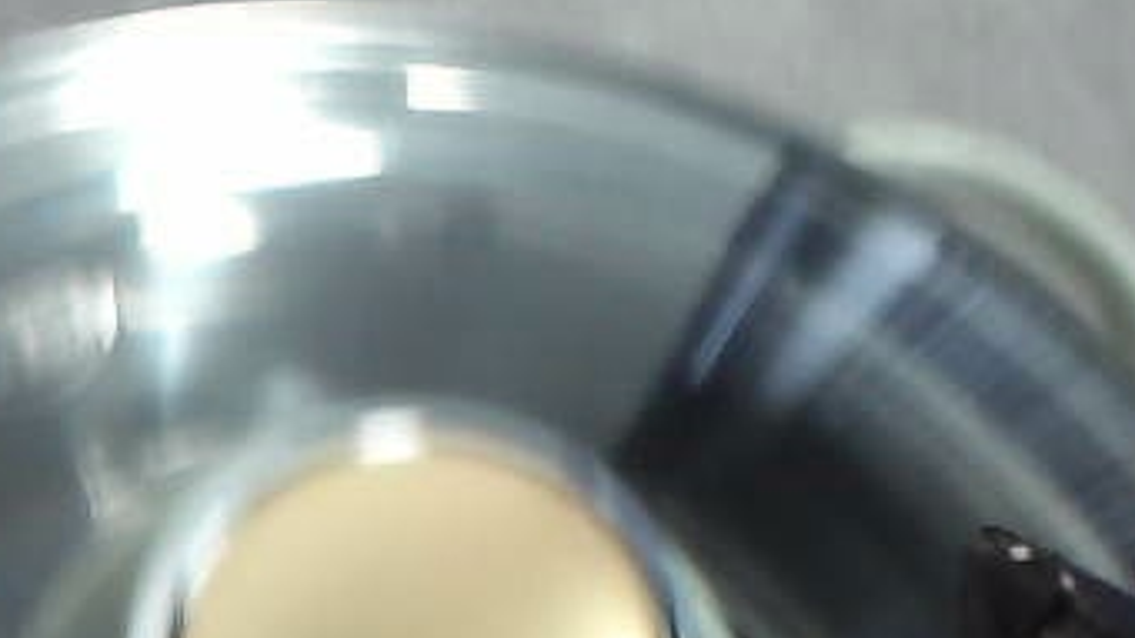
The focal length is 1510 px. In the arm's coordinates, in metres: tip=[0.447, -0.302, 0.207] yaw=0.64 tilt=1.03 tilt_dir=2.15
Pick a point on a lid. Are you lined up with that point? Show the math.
Lid: at (1, 319)
Going straight down, the gripper lands at: (457, 585)
Offset right in the picture ≈ -0.060 m
Offset up in the picture ≈ 0.068 m
Picture right, in the arm's axes = (cos(yaw), sin(yaw)) = (cos(0.64), sin(0.64)) = (0.802, 0.597)
Picture up, in the arm's axes = (-sin(yaw), cos(yaw)) = (-0.597, 0.802)
Move = offset right * picture right + offset up * picture up = -0.060 * (0.802, 0.597) + 0.068 * (-0.597, 0.802) = (-0.089, 0.019) m
Target = tip + move = (0.447, -0.302) + (-0.089, 0.019) = (0.358, -0.283) m
Length of the move = sqrt((-0.089)^2 + 0.019^2) = 0.091 m
Lined up (within 0.02 m)? 0.091 >= 0.02, so no
